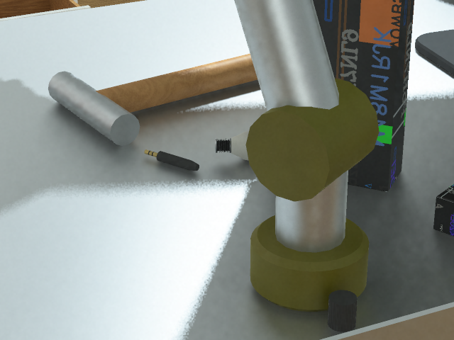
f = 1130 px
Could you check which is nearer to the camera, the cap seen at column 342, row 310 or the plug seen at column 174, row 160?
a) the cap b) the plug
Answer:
a
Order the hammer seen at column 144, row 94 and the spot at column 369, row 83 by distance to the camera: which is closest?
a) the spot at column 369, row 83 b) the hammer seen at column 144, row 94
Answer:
a
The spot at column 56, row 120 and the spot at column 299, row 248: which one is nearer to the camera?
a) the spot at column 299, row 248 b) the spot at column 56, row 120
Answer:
a
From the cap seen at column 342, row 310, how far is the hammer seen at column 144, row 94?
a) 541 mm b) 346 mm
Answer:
b
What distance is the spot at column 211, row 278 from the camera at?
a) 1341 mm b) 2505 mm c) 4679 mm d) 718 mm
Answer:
d
